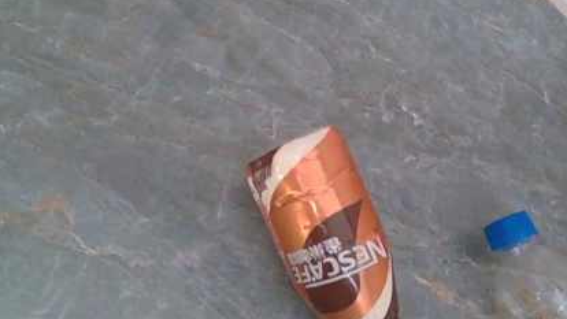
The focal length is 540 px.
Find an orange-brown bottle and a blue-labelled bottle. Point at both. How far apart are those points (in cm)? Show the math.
Orange-brown bottle: at (307, 184), depth ≈ 27.4 cm
Blue-labelled bottle: at (553, 310), depth ≈ 32.8 cm
Offset in the image plane ≈ 17.0 cm
Depth offset = 32.8 - 27.4 = 5.4 cm
Total distance = sqrt(offset in the image plane^2 + depth offset^2) = sqrt(17.0^2 + 5.4^2) = 17.8 cm
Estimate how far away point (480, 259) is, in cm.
36.9
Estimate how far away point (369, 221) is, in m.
0.28
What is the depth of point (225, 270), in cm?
30.4
